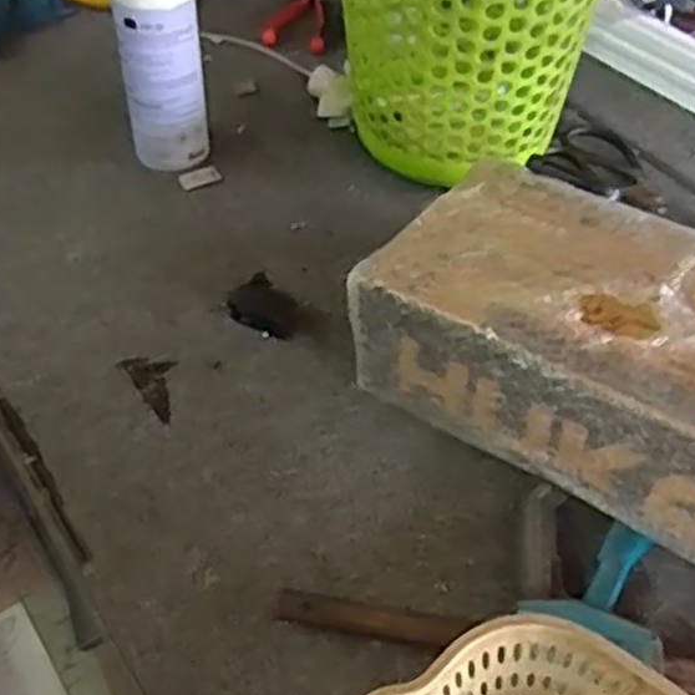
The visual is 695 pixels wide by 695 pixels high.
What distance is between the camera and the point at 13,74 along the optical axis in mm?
952

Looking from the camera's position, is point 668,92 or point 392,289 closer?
point 392,289

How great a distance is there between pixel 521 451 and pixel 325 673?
171mm

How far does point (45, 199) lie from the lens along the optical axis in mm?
795

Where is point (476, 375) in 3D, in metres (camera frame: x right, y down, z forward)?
(0.077, 0.017, 0.526)

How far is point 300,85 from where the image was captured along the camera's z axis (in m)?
0.92

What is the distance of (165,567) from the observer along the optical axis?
1.745ft

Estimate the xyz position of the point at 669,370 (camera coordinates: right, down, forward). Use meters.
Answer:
(0.179, 0.013, 0.481)

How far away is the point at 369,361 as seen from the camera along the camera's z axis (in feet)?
1.92

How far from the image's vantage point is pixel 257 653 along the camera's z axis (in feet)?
1.63

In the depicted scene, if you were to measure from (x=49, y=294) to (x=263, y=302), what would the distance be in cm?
16.8

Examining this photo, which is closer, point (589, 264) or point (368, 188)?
point (589, 264)

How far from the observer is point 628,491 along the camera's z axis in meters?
0.50

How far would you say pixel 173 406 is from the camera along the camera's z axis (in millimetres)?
618

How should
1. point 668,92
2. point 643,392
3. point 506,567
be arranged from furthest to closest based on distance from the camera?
point 668,92 → point 506,567 → point 643,392

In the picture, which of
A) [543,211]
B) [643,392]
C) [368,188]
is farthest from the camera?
[368,188]

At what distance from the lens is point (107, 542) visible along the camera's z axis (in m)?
0.55

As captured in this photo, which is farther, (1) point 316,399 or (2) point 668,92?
(2) point 668,92

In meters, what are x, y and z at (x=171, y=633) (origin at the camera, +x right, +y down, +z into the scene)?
(-0.098, 0.159, 0.505)

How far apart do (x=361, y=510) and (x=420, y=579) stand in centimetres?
6.0

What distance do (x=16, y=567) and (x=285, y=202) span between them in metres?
1.35

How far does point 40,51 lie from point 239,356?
1.733 ft

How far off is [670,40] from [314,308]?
1.968ft
